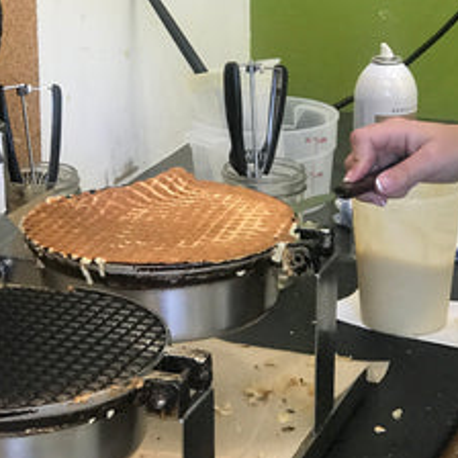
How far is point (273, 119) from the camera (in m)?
1.890
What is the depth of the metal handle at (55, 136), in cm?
157.5
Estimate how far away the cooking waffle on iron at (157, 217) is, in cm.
128.0
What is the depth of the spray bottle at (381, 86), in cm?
217.4
